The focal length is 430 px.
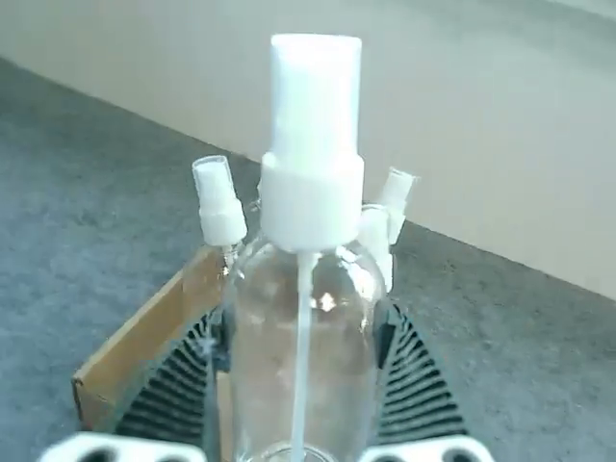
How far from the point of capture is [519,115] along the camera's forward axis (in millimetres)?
403

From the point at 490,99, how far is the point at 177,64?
0.35 metres

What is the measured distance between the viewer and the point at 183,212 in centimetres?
42.0

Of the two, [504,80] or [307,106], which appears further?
[504,80]

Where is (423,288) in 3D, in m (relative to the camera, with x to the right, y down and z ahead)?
(0.097, 0.053, 0.405)

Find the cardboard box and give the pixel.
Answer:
[144,356]

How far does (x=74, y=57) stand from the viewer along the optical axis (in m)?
0.56

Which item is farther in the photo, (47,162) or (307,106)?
(47,162)

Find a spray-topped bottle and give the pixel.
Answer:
[310,183]

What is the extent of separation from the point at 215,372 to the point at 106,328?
0.24 metres

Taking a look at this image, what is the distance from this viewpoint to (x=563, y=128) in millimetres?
394

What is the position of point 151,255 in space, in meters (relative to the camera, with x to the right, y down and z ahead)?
(-0.140, 0.020, 0.362)

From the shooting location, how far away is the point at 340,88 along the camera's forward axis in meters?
0.07

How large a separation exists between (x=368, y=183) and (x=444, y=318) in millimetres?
182

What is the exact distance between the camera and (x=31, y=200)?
0.39 metres

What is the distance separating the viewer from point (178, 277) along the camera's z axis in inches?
11.48

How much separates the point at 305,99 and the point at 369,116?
0.40 meters

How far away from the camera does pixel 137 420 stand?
0.262ft

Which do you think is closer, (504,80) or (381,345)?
(381,345)
